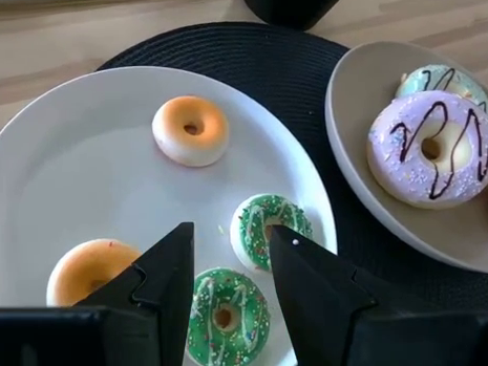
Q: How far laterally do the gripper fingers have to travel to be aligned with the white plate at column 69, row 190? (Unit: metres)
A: 0.090 metres to the left, roughly.
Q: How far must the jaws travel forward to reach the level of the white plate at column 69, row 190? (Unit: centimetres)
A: Approx. 8.6 centimetres.
